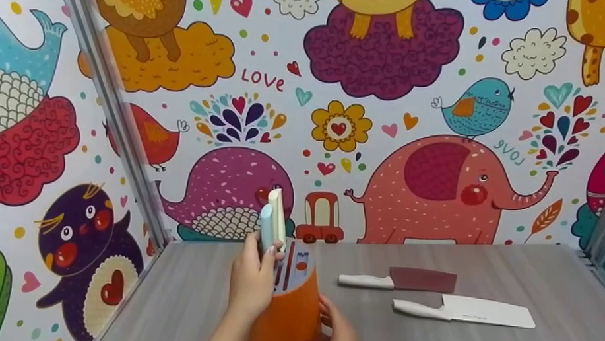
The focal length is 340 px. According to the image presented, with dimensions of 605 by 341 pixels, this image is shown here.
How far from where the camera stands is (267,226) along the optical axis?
55.3 centimetres

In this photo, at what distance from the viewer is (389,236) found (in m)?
0.942

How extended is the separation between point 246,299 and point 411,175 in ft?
1.742

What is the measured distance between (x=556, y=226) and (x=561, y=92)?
36.8 centimetres

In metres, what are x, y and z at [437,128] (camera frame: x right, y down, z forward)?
(0.314, -0.096, 0.783)

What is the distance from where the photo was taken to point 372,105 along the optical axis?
78.4cm

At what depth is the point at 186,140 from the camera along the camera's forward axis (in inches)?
34.86

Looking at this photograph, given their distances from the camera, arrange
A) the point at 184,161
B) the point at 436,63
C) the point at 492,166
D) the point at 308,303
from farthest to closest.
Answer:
the point at 184,161, the point at 492,166, the point at 436,63, the point at 308,303

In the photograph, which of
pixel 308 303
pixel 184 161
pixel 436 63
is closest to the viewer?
pixel 308 303

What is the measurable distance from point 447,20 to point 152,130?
2.360 ft

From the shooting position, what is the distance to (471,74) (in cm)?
72.0

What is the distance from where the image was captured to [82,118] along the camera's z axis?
77.6cm

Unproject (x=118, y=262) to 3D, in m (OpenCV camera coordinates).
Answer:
(-0.456, 0.228, 0.874)

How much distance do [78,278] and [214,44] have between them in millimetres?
578

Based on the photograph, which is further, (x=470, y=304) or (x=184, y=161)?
(x=184, y=161)

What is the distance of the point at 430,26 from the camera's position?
0.687m

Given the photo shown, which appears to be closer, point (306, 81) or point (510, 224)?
point (306, 81)

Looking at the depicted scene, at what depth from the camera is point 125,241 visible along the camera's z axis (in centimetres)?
90.9

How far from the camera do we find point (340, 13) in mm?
698

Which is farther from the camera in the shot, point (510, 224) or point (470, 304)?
point (510, 224)

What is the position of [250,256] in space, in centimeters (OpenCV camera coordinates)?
(-7.7, 13.0, 52.0)

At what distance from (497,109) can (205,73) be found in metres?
0.660

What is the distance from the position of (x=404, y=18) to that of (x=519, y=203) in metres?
0.541
